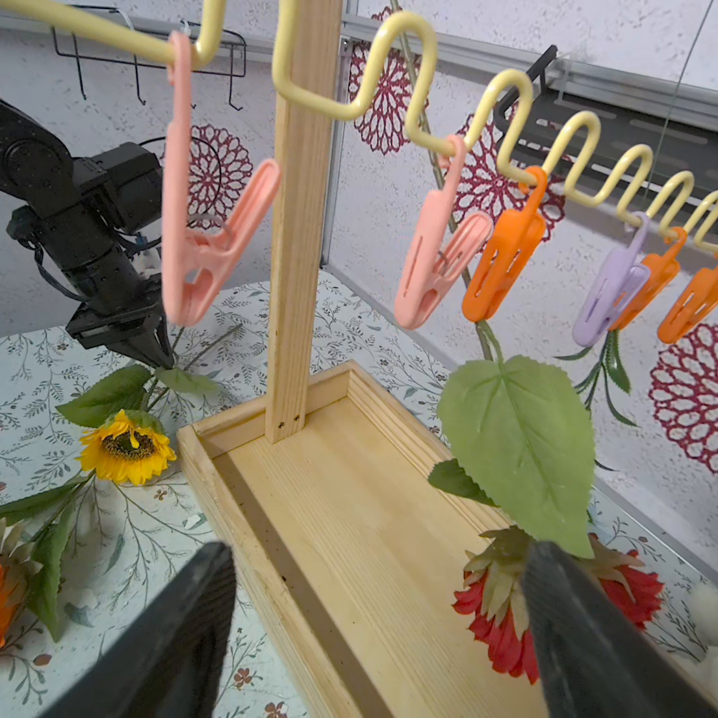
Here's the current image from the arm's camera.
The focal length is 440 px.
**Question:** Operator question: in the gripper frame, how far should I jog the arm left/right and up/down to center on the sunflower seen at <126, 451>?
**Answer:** left by 26.4 centimeters; down by 22.7 centimeters

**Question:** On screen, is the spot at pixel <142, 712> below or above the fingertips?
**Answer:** below

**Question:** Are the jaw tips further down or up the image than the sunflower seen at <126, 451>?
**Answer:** down

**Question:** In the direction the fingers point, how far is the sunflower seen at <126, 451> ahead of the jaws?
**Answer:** 28.2 centimeters

